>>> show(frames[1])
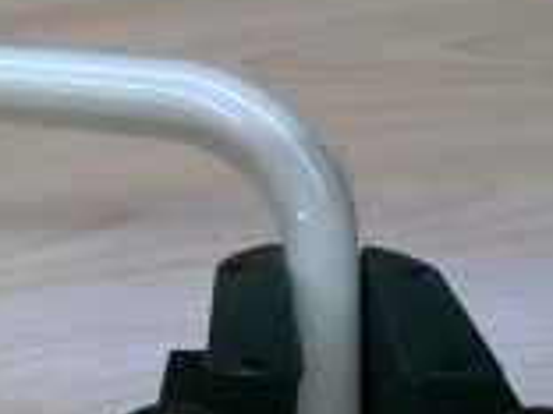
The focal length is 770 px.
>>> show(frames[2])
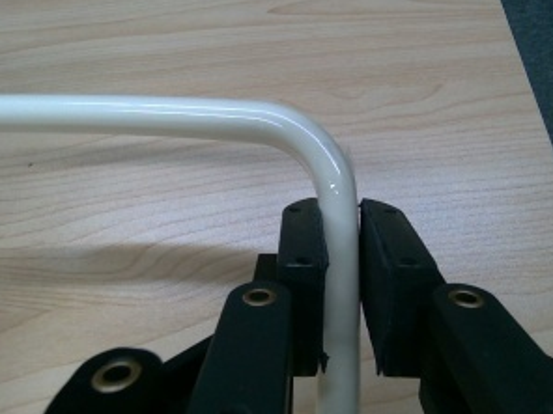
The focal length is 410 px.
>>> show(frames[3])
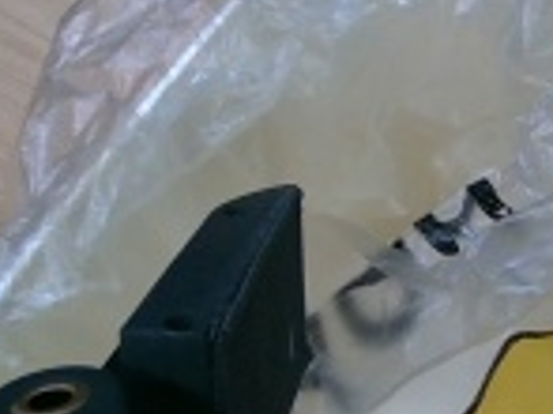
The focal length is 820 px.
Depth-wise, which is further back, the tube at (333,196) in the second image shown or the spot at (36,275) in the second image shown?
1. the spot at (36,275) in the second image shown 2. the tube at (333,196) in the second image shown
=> 1
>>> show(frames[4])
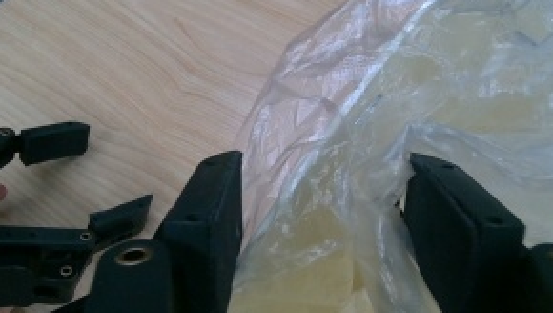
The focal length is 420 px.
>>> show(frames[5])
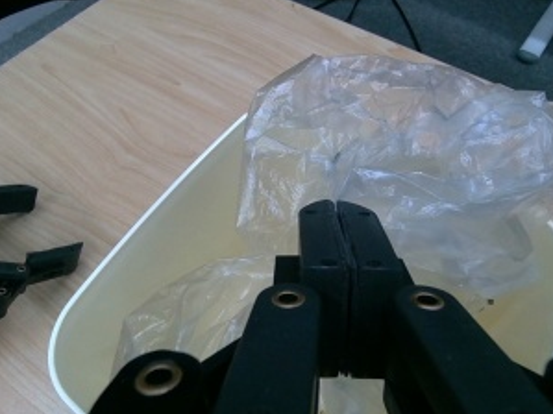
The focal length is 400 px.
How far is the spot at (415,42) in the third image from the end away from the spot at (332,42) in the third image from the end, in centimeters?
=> 1.7cm
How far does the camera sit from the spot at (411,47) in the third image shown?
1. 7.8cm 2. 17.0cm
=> 2
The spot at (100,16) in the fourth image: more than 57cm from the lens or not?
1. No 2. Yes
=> 1
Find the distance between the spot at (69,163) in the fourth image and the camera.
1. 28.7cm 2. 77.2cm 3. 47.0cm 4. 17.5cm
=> 1
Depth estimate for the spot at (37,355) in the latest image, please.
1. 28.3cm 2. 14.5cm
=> 1
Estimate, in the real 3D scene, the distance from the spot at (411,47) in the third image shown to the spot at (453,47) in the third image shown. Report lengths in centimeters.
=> 0.9cm
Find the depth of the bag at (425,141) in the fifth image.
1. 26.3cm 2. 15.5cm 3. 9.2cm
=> 2
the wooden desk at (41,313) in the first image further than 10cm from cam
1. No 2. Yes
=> 2
